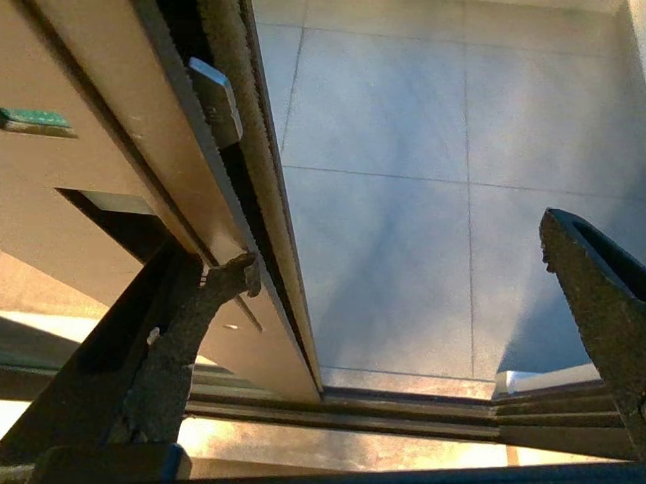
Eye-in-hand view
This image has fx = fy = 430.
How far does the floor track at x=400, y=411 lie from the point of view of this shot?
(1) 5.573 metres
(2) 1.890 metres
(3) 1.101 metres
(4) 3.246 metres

3

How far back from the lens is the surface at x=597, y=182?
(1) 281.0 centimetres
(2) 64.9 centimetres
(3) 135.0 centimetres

3

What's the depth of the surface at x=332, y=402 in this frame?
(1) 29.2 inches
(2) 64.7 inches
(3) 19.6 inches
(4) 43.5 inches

4

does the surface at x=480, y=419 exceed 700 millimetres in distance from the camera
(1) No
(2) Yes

2

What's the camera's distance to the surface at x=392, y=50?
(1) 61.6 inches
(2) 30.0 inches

1

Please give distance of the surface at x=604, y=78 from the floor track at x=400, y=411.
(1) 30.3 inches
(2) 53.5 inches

2

